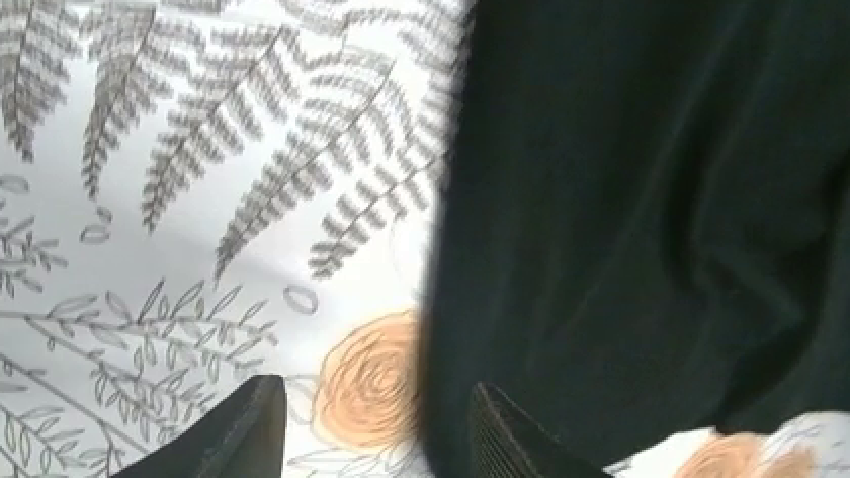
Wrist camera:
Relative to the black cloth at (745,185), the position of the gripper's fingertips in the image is lower.
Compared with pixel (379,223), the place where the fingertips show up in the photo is lower.
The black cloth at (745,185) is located 122 millimetres from the end effector's fingertips.
